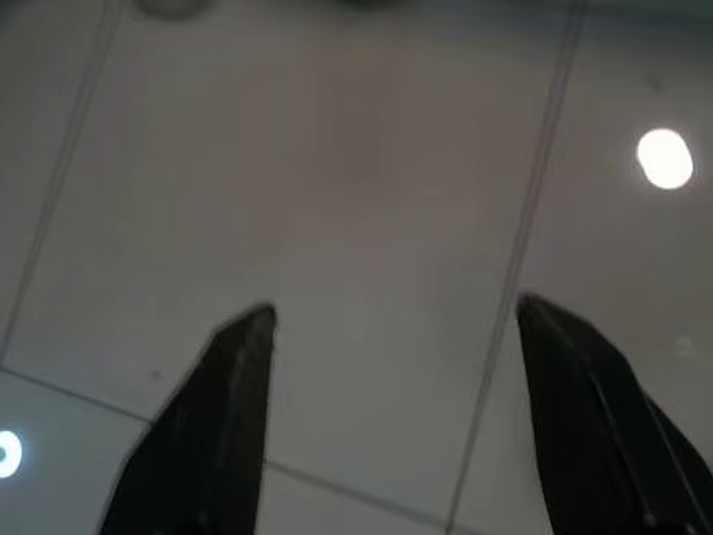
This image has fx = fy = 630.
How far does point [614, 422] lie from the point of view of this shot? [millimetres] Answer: 78
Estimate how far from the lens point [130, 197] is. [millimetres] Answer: 840
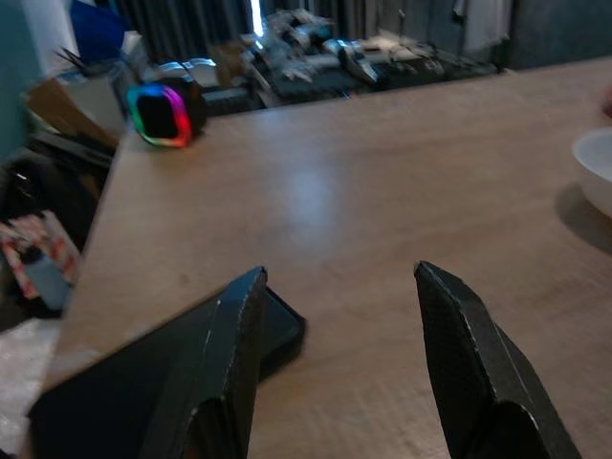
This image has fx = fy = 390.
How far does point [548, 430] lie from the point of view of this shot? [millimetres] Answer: 61
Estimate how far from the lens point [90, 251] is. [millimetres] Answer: 344
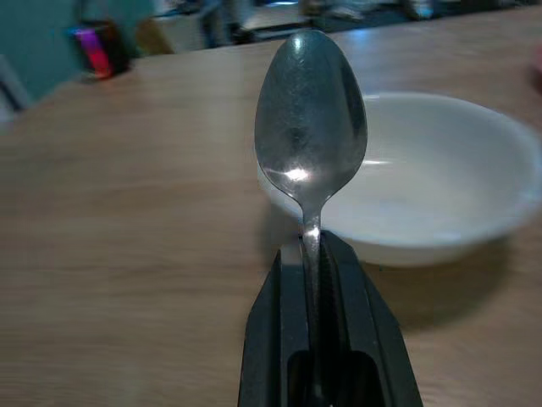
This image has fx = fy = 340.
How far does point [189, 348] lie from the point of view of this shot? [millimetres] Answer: 162
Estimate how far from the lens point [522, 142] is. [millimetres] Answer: 170
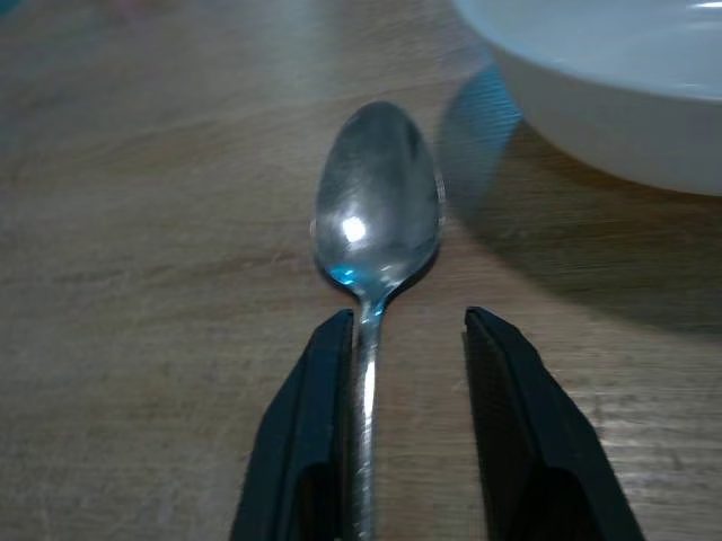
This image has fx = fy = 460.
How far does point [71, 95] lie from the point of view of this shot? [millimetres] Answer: 259
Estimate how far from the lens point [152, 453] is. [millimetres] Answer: 105
